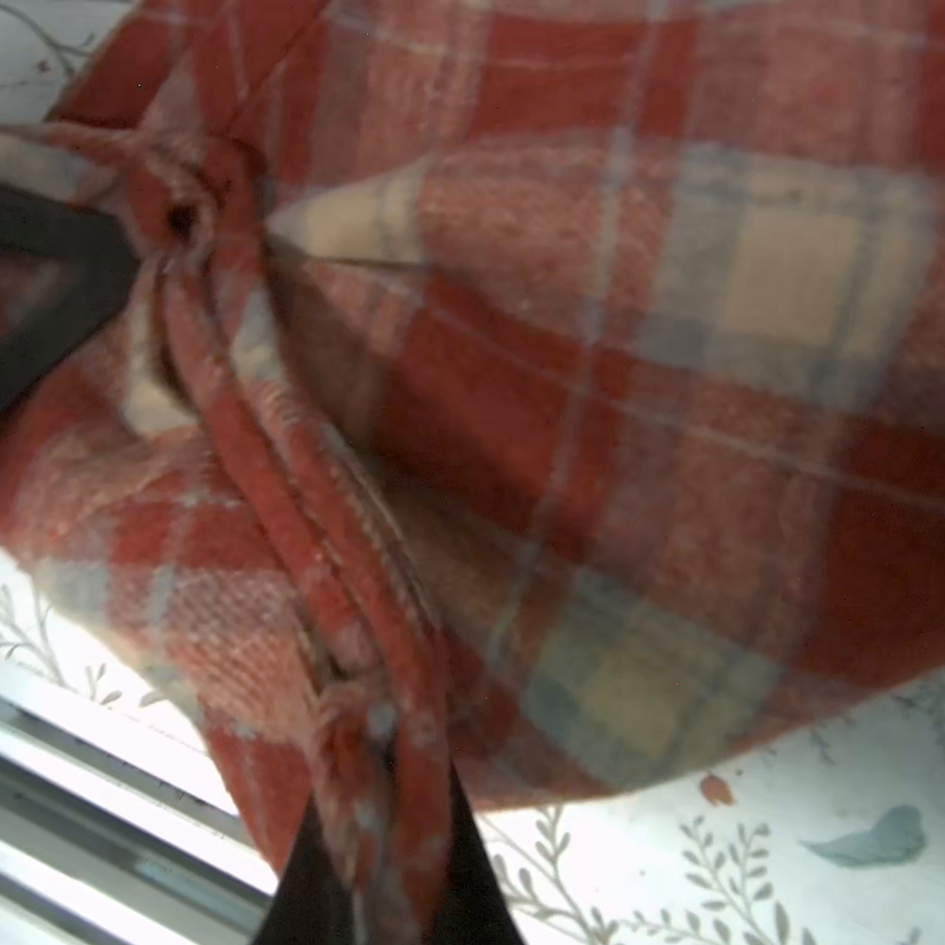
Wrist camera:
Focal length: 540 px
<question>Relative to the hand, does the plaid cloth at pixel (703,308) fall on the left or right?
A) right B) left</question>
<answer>A) right</answer>
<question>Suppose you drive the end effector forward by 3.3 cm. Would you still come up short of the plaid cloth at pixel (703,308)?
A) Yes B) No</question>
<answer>A) Yes</answer>
